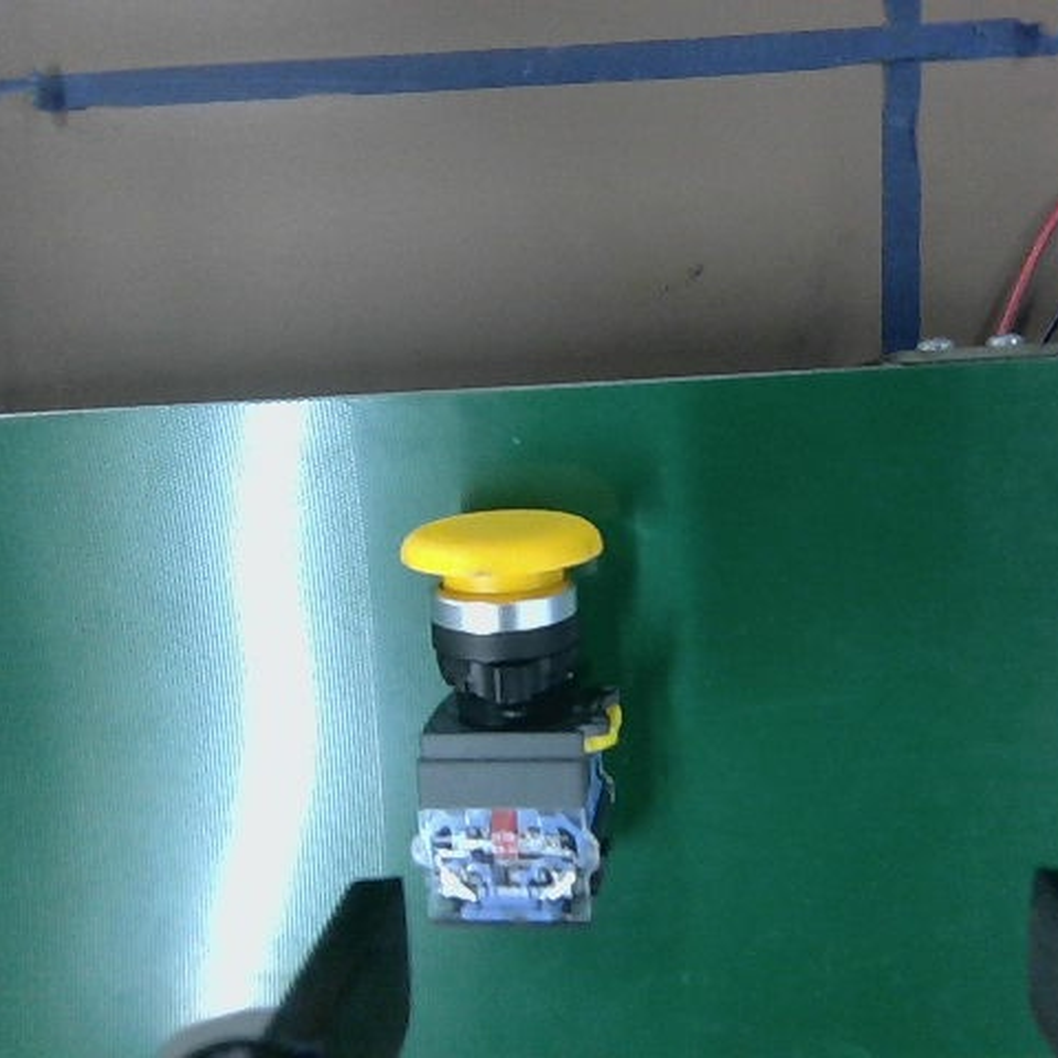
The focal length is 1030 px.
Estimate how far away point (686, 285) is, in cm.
28.1
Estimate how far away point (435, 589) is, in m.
0.208
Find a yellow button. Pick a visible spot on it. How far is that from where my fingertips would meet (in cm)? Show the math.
Where the fingertips would meet: pixel (712, 898), depth ≈ 16.0 cm
Yellow button: pixel (488, 552), depth ≈ 20.0 cm
Forward = object depth - fingertip depth = 20.0 - 16.0 = 4.0 cm
Right of the fingertips ≈ -4.1 cm
Down from the fingertips ≈ -5.3 cm
Total distance = √(forward² + right² + down²) = √(4.0² + (-4.1)² + (-5.3)²) = 7.8 cm
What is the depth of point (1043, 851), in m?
0.219
